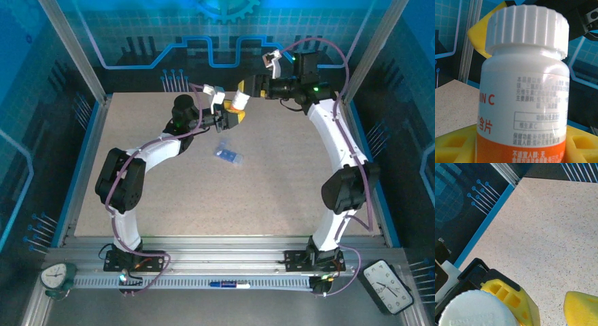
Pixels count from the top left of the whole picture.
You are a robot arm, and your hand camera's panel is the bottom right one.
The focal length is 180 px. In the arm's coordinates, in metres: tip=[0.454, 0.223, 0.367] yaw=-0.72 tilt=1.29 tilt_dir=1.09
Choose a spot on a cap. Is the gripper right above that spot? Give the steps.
Cap: pixel (476, 321)
Where the gripper would land: (503, 304)
Gap right in the picture ≈ -0.013 m
Gap up in the picture ≈ -0.008 m
Picture right, in the arm's axes = (cos(yaw), sin(yaw)) = (cos(-0.72), sin(-0.72)) = (0.752, -0.659)
Picture up, in the arm's axes = (-sin(yaw), cos(yaw)) = (0.659, 0.752)
Move = gap right * picture right + gap up * picture up = -0.013 * (0.752, -0.659) + (-0.008) * (0.659, 0.752) = (-0.015, 0.003) m
Goal = tip + move = (0.454, 0.223) + (-0.015, 0.003) = (0.439, 0.226) m
Length of the move = sqrt((-0.015)^2 + 0.003^2) = 0.015 m
Lined up (within 0.02 m)? 0.015 < 0.02, so yes
